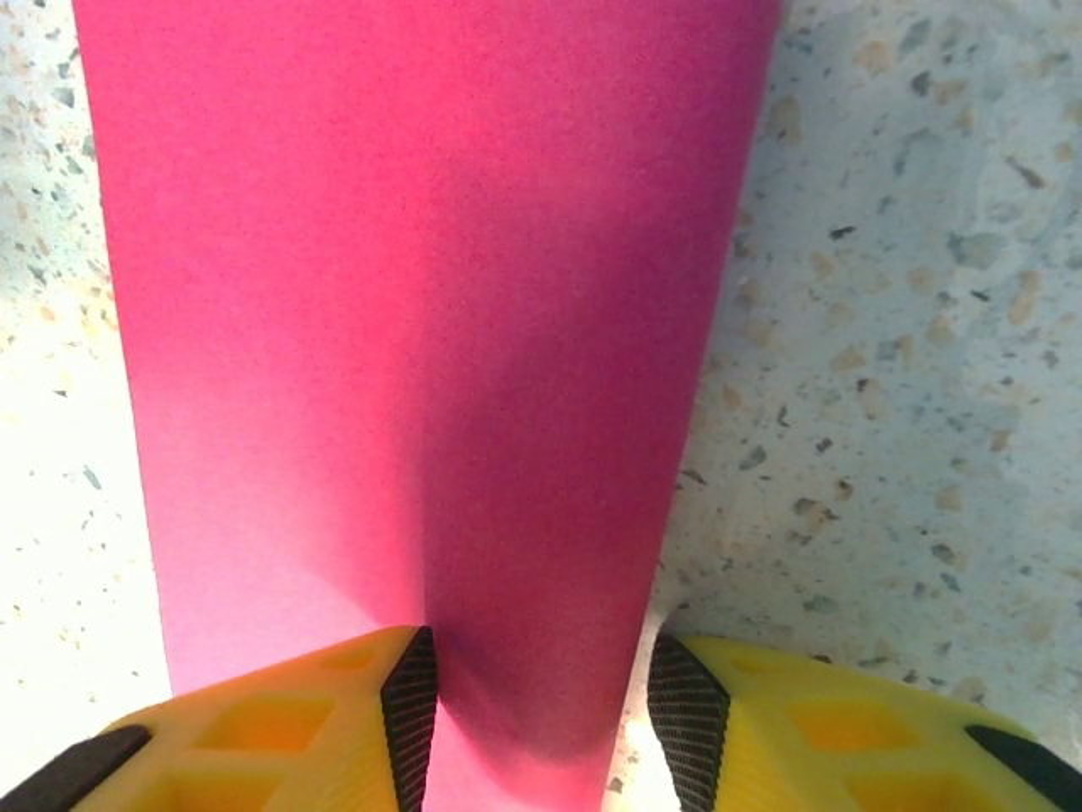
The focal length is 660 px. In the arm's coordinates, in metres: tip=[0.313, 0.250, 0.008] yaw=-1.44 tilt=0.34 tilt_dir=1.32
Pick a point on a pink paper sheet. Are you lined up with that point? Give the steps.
Pink paper sheet: pixel (418, 235)
Where the gripper would land: (553, 658)
Error right in the image ≈ -0.016 m
Error up in the image ≈ 0.058 m
Image right, in the arm's axes = (cos(yaw), sin(yaw)) = (cos(-1.44), sin(-1.44)) = (0.130, -0.991)
Image up, in the arm's axes = (-sin(yaw), cos(yaw)) = (0.991, 0.130)
Move = error right × image right + error up × image up = -0.016 × (0.130, -0.991) + 0.058 × (0.991, 0.130) = (0.055, 0.023) m
Goal = tip + move = (0.313, 0.250) + (0.055, 0.023) = (0.368, 0.273) m
Length of the move = √(0.055² + 0.023²) = 0.060 m
Lined up (within 0.02 m)? 0.060 ≥ 0.02, so no
